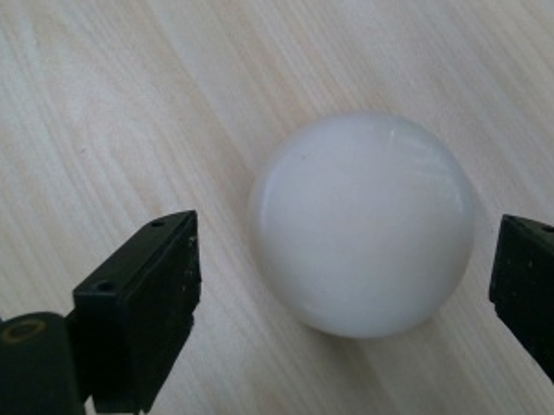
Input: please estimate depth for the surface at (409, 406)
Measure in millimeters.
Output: ~141 mm.
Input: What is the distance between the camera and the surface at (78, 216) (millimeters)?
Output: ~152 mm.
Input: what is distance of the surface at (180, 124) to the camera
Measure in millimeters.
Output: ~149 mm.
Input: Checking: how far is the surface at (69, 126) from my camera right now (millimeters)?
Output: ~152 mm.
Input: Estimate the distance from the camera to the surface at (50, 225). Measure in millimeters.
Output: ~152 mm.
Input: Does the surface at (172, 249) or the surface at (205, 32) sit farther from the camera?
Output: The surface at (205, 32).
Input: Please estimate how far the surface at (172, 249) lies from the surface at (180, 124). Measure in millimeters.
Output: ~79 mm.
